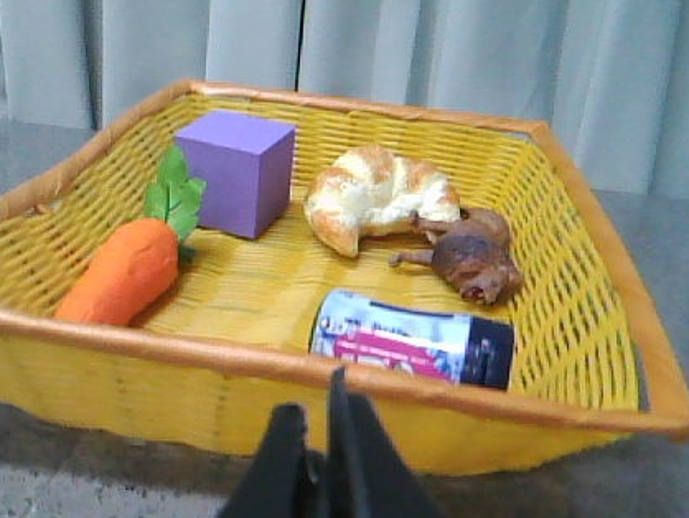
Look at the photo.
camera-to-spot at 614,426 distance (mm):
263
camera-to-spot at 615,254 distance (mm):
386
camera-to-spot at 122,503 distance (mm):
288
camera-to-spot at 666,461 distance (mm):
353
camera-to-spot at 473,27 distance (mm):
714
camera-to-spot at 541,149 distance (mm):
562
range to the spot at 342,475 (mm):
93
